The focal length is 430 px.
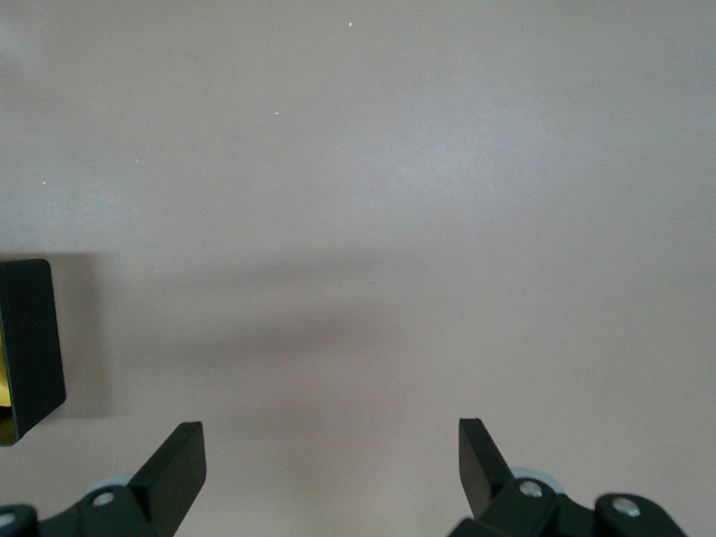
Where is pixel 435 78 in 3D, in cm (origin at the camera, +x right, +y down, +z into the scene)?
(9.8, -25.0, 56.3)

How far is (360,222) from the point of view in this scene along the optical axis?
1.957ft

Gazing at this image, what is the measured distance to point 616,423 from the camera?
626mm

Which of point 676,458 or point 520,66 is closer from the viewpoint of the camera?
point 520,66

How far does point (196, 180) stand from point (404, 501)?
1.859 ft

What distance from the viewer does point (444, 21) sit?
0.552m

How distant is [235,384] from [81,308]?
10.00 inches

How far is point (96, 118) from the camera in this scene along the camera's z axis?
590 millimetres

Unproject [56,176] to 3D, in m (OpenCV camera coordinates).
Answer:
(-0.429, -0.133, 0.605)

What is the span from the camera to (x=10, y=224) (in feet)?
2.030

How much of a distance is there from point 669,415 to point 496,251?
35.3 cm

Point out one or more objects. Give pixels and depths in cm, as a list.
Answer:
- box (28, 347): 58.0 cm

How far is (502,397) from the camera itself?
0.627 metres

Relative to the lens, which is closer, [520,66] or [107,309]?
[520,66]

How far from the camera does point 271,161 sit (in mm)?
589

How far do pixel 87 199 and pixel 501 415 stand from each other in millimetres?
671

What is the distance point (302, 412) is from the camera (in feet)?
2.114

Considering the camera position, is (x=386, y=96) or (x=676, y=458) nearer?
(x=386, y=96)
